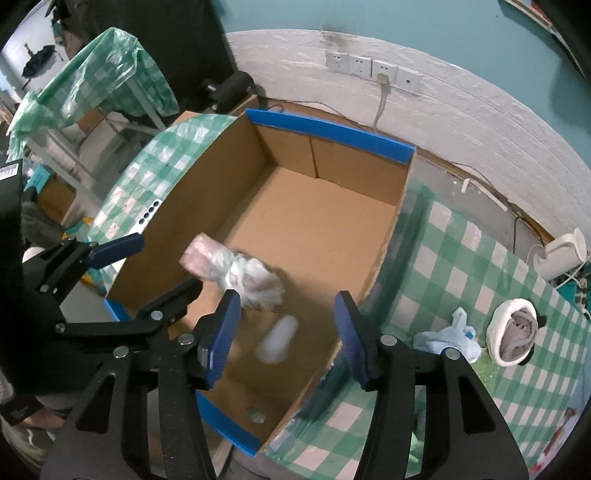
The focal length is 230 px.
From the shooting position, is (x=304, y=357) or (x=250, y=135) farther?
(x=250, y=135)

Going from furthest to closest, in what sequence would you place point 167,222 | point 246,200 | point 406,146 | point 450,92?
point 450,92
point 246,200
point 167,222
point 406,146

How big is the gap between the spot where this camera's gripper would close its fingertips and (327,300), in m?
0.143

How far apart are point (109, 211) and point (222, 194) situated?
323 mm

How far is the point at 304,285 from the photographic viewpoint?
10.71 inches

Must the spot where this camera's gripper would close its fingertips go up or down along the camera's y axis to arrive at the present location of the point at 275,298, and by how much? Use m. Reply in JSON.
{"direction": "down", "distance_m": 0.030}

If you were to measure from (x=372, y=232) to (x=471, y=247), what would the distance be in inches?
5.87

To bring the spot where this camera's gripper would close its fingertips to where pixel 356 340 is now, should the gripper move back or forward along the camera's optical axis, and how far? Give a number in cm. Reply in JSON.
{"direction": "back", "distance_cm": 4.7}

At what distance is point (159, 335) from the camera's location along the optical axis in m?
0.100

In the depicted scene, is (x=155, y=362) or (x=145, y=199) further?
(x=145, y=199)

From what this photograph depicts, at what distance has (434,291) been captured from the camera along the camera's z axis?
0.760 feet

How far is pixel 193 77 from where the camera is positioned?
2.425 feet

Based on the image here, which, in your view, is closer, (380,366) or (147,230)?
(380,366)

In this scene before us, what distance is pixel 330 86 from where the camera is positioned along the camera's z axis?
730 millimetres

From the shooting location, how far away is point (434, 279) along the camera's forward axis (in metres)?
0.236

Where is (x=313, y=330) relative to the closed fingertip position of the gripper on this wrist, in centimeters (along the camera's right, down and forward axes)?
(3.1, 6.9, 11.8)

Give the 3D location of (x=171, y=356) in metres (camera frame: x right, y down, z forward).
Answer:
(-0.040, 0.041, 0.064)

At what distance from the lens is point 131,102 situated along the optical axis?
522 millimetres

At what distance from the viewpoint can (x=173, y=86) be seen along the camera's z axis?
2.282 feet

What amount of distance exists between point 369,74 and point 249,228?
68.3cm

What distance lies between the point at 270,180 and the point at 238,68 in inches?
36.83

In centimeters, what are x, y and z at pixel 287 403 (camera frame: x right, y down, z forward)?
(0.2, 19.1, 21.6)

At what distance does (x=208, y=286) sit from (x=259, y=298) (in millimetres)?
92

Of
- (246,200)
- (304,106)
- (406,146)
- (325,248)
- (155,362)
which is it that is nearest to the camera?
(155,362)

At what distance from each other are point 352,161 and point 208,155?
177 millimetres

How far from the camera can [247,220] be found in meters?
0.326

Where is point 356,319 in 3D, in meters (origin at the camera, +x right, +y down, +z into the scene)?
(0.030, 0.035, 0.091)
